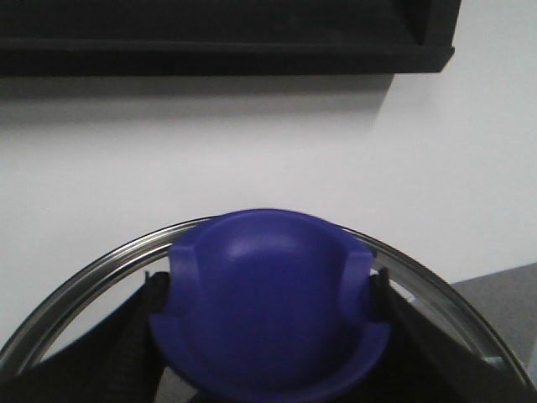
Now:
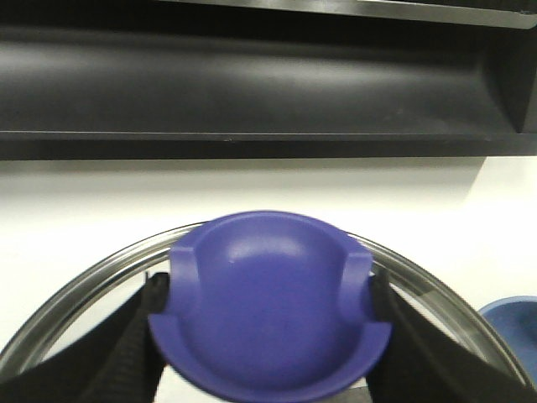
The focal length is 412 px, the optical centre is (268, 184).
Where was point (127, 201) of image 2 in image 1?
out of view
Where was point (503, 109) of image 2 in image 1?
[406, 18]
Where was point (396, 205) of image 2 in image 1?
[301, 133]
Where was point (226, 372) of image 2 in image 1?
on the gripper
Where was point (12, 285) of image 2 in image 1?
out of view
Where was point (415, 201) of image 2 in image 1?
[322, 127]
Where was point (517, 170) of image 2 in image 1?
[424, 90]
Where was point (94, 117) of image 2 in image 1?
out of view
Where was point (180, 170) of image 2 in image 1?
[33, 100]
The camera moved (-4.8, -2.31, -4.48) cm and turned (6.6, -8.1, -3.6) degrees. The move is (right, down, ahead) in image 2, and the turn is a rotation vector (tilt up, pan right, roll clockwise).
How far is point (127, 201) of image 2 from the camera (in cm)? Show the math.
Match in image 1: out of view, so can't triangulate
Depth ≈ 39.8 cm
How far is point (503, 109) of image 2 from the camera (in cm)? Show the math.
Match in image 1: (406, 18)
Lens distortion: small
Without the rotation = (406, 18) rotated by (-6.6, 8.1, 3.6) degrees = (477, 74)
Parallax in y = 74 - 109 = -35 px
Pixels from centre = 74 - 184 = -110 px
Depth = (focal length · move down - pixels from centre · move ahead) / parallax = (412 · (-2.31) - (-110) · (-4.48)) / (-35) = (-951.72 - 492.8) / (-35) = -1444.52 / (-35) = 41.3 cm
